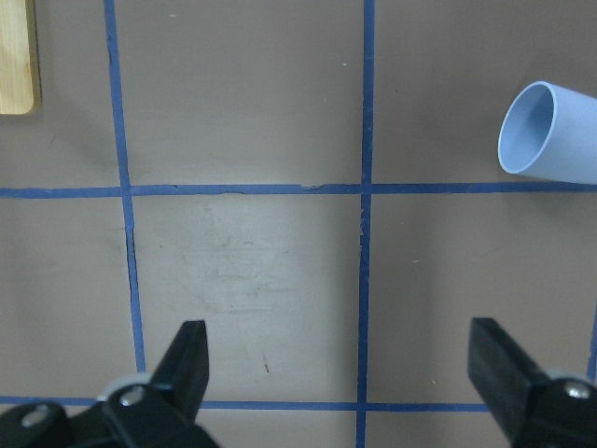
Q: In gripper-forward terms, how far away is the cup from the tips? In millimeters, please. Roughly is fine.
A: Something like 250 millimeters.
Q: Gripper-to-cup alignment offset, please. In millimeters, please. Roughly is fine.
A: Needs 180 millimeters to the right and 59 millimeters up to point at the cup.
